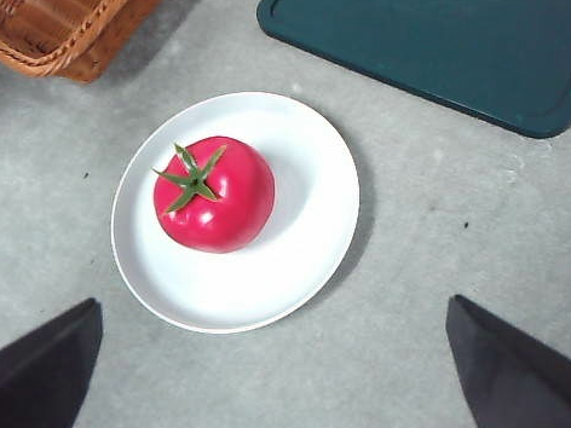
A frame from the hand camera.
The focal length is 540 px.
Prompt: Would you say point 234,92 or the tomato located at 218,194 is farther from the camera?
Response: Point 234,92.

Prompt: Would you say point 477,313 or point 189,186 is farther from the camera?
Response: Point 189,186.

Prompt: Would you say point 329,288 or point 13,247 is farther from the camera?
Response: Point 13,247.

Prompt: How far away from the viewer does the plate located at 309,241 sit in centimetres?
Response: ~38.2 centimetres.

